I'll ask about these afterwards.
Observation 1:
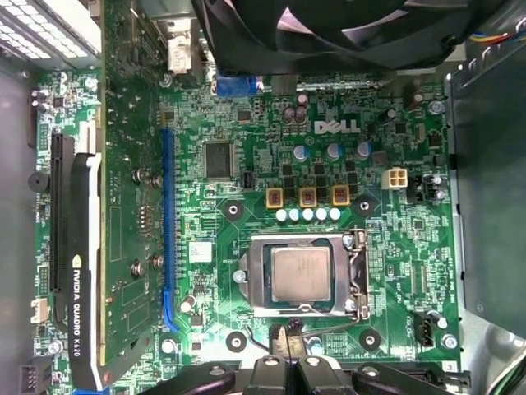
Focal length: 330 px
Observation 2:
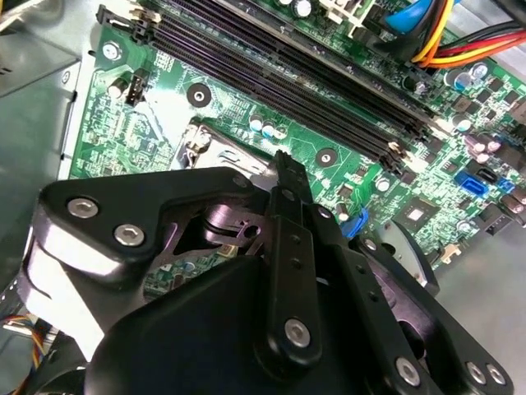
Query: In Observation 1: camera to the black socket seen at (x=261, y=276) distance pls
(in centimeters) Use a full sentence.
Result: Relative to the camera, the black socket seen at (x=261, y=276) sits at a depth of 18 centimeters.
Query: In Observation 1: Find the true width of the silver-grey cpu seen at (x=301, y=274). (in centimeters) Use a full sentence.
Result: The width across the silver-grey cpu seen at (x=301, y=274) works out to 3 centimeters.
